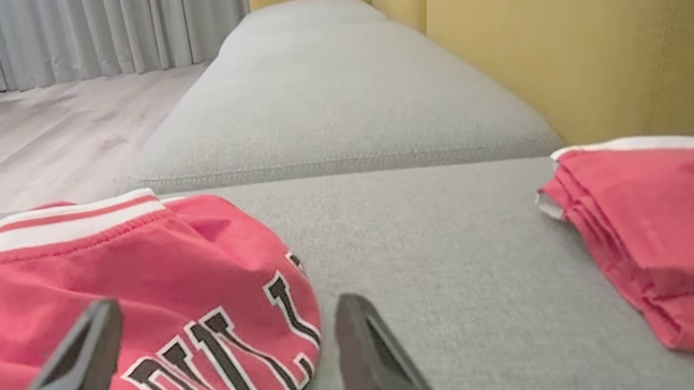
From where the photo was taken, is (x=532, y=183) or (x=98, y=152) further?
(x=98, y=152)

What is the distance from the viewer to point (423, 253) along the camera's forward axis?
33.3 cm

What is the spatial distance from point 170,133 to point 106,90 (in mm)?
2784

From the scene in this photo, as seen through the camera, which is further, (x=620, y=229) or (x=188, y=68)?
(x=188, y=68)

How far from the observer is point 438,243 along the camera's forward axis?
13.61 inches

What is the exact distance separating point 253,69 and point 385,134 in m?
0.460

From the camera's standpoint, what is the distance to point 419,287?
300 mm

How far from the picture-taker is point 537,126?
2.341 feet

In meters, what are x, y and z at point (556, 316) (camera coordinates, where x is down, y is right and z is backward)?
(0.060, 0.099, -0.278)

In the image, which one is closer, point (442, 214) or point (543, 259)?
point (543, 259)

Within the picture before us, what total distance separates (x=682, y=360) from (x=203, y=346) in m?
0.204

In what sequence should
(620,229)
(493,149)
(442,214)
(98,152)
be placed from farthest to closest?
(98,152), (493,149), (442,214), (620,229)

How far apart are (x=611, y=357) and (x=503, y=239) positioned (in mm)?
110

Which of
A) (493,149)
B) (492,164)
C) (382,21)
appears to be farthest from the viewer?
(382,21)

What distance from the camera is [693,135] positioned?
632 millimetres

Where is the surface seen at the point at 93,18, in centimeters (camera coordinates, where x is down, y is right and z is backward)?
(-125.5, -175.2, -358.9)

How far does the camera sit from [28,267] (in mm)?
186

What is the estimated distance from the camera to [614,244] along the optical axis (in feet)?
1.013

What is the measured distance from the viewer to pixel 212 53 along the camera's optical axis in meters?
3.746

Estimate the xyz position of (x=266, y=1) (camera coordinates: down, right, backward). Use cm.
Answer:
(-98.5, -42.0, -282.7)

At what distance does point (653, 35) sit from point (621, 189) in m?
0.368

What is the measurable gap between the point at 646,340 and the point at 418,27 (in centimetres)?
156.7

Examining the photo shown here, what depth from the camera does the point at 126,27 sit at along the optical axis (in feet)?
11.891
